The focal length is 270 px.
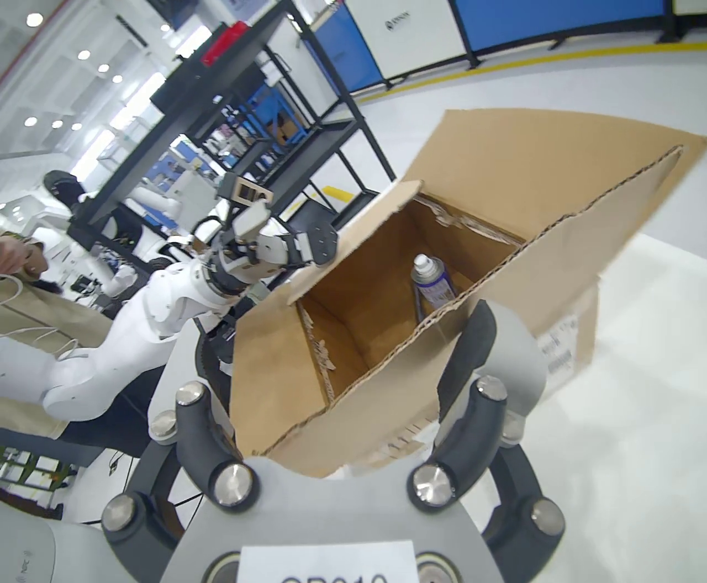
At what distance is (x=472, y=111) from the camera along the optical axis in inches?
13.43

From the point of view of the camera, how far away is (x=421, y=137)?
197.1 cm

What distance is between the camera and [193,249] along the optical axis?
3.288 ft

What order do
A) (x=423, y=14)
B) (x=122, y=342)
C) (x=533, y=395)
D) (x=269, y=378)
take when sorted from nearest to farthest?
1. (x=533, y=395)
2. (x=269, y=378)
3. (x=122, y=342)
4. (x=423, y=14)

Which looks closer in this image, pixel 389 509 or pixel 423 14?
pixel 389 509

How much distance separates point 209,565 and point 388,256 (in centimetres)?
45.1

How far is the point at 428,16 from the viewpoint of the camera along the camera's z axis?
2.090 metres

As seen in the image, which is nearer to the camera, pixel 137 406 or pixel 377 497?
pixel 377 497

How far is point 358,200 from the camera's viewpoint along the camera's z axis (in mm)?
1211

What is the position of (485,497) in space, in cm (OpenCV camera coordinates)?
(14.9, 21.4, 27.4)

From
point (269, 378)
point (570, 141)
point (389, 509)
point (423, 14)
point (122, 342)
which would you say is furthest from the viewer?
point (423, 14)

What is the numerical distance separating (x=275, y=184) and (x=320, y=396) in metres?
0.941

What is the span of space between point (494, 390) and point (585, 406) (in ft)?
0.957

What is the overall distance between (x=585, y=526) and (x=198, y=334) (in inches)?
13.79

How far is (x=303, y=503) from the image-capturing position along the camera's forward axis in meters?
0.062

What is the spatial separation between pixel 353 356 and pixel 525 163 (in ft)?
1.106

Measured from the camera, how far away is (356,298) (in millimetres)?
505

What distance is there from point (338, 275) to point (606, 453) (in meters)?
0.393

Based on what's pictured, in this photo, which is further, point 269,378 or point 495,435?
point 269,378

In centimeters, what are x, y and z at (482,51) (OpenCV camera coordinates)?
(115.1, -203.2, 203.7)

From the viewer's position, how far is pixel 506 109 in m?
0.300

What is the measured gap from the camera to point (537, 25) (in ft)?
5.280

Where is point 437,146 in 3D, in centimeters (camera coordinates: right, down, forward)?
(13.3, -21.1, 37.0)
